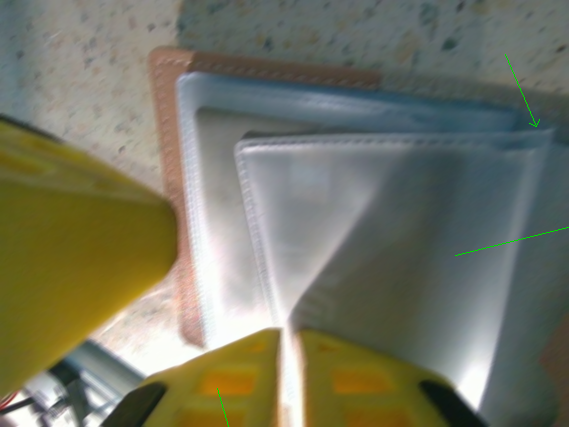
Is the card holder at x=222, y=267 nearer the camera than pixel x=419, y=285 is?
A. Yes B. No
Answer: B
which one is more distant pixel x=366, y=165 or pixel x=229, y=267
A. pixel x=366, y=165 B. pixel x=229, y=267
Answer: B
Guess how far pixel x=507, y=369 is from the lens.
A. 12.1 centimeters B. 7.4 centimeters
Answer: B
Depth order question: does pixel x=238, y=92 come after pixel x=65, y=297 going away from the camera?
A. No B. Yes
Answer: B
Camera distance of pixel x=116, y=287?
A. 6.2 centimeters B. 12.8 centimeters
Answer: A
